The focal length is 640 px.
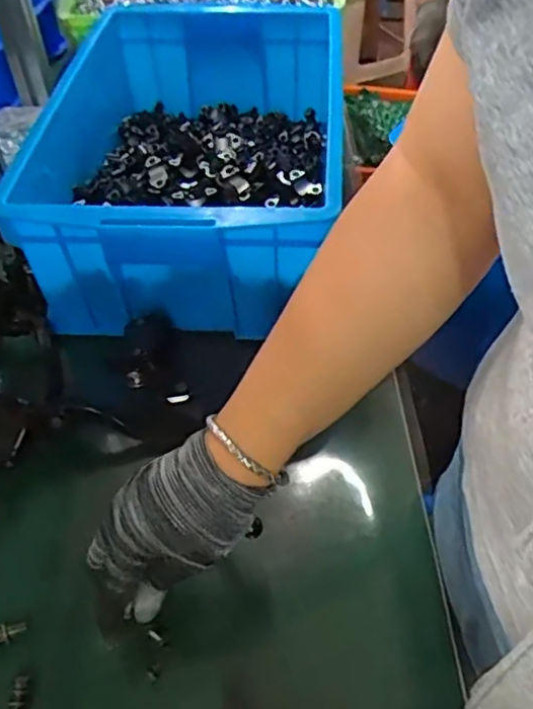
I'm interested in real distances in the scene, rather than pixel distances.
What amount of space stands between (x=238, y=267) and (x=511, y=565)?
0.36 meters

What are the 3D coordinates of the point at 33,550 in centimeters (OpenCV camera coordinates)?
(-18.6, 15.6, 51.4)

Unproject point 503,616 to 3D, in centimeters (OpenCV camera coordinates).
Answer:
(11.4, 12.6, 30.7)

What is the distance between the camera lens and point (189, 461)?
1.292 ft

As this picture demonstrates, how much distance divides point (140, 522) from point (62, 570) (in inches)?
6.44

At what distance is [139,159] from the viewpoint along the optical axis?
68.8 cm

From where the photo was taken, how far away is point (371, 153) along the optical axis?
5.592 feet

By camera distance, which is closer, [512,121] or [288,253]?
[512,121]

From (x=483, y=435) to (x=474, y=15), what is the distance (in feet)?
0.68

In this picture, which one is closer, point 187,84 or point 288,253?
point 288,253

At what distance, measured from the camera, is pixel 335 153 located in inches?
23.03

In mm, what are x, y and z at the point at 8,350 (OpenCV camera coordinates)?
(-260, -4, 644)

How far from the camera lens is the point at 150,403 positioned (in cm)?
55.6

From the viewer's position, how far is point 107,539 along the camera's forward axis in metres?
0.39

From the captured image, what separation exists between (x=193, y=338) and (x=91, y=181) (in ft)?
0.74

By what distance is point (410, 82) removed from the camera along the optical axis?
2.14 meters

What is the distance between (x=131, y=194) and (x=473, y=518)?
1.567ft

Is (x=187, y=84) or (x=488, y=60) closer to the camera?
(x=488, y=60)

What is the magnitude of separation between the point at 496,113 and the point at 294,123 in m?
0.71

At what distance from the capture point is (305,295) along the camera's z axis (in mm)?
394

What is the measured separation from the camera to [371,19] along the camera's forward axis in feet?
7.84

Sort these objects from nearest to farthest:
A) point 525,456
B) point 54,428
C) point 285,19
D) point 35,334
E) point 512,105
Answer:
1. point 512,105
2. point 525,456
3. point 54,428
4. point 35,334
5. point 285,19

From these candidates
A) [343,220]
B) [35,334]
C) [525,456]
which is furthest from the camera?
[35,334]
